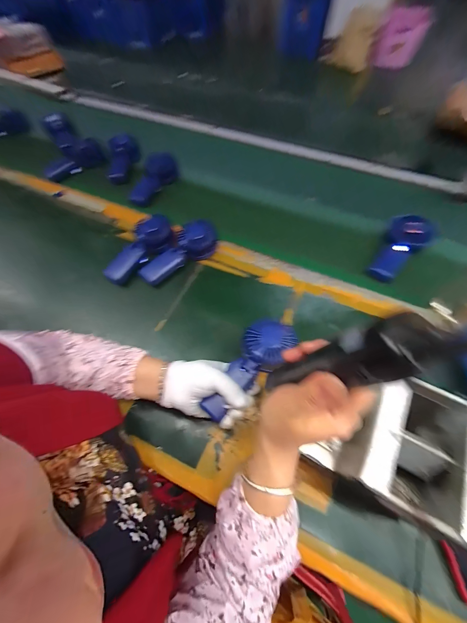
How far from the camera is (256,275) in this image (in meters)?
0.497

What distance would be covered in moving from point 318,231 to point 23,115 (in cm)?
89.3

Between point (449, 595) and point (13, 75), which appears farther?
point (13, 75)

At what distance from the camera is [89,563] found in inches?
7.74

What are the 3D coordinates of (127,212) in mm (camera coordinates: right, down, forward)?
(-259, -242, 574)

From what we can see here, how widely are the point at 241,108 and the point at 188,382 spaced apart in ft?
4.031

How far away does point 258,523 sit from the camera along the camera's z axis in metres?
0.232

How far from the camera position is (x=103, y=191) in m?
0.614

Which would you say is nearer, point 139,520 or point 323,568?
point 139,520

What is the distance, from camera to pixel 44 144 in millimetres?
704

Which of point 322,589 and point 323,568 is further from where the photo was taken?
point 322,589

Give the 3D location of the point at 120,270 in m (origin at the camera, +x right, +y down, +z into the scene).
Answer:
(-0.233, -0.086, 0.488)

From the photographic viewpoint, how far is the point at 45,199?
59.9cm

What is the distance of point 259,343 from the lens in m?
0.359

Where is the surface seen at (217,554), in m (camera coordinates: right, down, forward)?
(-0.017, 0.260, 0.252)

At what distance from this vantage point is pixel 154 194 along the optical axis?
61.4 centimetres

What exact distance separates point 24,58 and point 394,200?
1.244 m

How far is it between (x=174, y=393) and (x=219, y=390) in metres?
0.062

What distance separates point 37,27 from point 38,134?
0.403 metres

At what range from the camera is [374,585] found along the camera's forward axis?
0.278m

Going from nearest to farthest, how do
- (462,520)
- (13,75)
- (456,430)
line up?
(462,520), (456,430), (13,75)

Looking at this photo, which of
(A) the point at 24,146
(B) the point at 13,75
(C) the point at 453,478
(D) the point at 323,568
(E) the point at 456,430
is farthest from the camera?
(B) the point at 13,75

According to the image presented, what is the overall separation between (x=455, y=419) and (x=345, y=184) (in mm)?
696
